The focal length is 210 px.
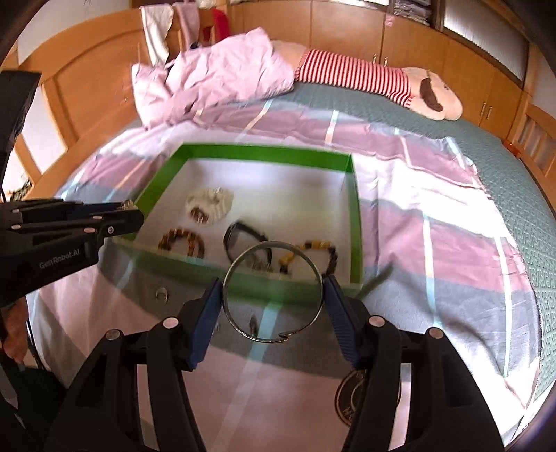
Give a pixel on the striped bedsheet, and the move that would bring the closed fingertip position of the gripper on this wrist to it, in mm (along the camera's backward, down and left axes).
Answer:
(434, 250), offset (-136, 1, -249)

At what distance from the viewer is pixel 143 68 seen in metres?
0.464

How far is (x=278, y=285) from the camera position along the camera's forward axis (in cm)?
18.8

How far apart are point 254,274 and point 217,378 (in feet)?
0.414

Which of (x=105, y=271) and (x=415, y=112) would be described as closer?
(x=105, y=271)

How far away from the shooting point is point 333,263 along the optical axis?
0.256 meters

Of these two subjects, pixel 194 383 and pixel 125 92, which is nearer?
pixel 194 383

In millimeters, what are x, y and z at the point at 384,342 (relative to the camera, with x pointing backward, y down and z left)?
(-62, 42, -40)

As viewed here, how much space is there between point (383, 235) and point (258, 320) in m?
0.206

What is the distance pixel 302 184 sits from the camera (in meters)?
0.348

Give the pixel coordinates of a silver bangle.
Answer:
[273,292]

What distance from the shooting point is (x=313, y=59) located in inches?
28.82

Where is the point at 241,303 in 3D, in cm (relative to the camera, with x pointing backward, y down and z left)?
(-23.1, 8.7, 3.7)

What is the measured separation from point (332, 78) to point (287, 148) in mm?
752

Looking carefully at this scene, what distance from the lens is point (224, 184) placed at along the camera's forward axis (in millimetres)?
358

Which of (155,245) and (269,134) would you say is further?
(269,134)

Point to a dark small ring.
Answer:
(253, 323)

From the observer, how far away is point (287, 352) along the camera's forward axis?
0.650 ft

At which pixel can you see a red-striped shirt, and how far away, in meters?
(382,83), 0.700 meters

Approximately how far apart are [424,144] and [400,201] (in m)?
0.321

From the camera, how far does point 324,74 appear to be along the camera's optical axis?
75.9 cm
